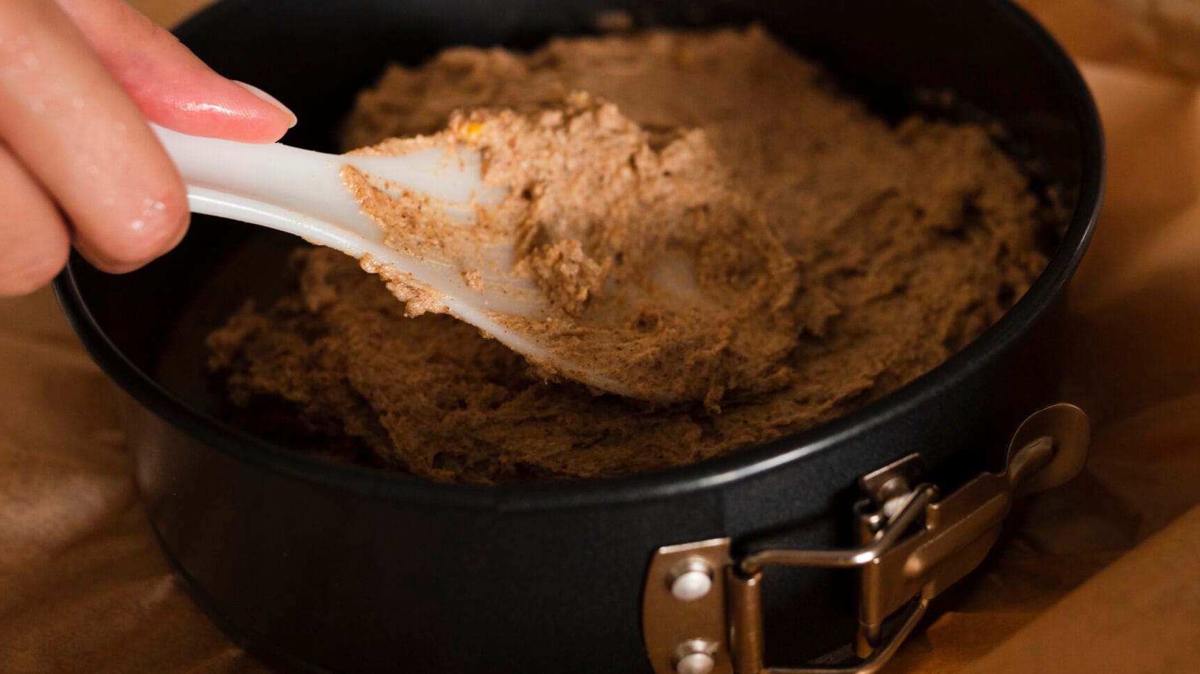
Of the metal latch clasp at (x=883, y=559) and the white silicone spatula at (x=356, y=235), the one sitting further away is the white silicone spatula.
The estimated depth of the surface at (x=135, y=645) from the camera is 37.1 centimetres.
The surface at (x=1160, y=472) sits 39.0 centimetres from the camera.
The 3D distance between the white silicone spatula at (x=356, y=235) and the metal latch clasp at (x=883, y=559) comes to 13.4 centimetres.
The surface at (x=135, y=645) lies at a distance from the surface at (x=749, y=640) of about 13.8 centimetres.
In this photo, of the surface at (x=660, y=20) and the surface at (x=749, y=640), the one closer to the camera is the surface at (x=749, y=640).
